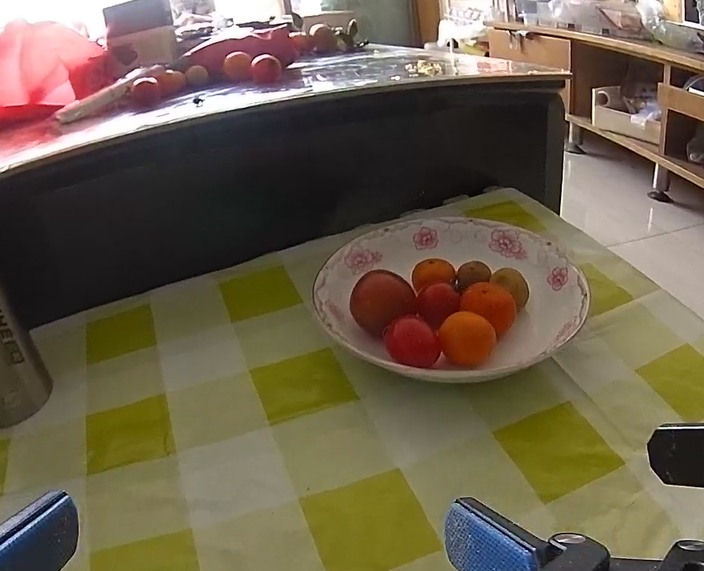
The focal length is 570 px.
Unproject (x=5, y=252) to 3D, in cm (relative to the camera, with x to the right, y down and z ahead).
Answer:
(-26.9, -3.4, 39.1)

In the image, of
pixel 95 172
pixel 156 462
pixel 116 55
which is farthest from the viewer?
pixel 116 55

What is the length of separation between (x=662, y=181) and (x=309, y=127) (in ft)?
4.097

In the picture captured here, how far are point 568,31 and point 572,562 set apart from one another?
5.910ft

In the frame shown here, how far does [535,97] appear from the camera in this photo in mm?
523

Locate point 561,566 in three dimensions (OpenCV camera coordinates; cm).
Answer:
(3.7, 4.5, 8.3)

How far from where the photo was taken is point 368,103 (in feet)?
1.498

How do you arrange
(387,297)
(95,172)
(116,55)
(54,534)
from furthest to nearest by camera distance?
(116,55), (95,172), (387,297), (54,534)

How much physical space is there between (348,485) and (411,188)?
0.308m

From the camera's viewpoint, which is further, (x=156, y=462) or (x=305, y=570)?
(x=156, y=462)

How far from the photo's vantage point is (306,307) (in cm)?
42.6

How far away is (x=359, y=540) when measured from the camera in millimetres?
255

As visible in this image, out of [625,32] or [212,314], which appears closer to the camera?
[212,314]

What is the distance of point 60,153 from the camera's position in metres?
0.373

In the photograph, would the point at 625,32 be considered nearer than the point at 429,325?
No

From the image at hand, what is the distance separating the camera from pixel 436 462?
0.293 metres

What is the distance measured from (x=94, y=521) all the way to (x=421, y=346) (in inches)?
8.27

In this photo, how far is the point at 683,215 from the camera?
129.0 centimetres

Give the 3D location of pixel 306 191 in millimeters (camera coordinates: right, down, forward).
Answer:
(-37, -80, 478)

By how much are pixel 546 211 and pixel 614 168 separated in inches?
50.89

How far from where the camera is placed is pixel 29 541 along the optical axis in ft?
0.317

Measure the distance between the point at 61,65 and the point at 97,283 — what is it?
1.124 ft

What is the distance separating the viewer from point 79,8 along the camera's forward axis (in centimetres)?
231.0
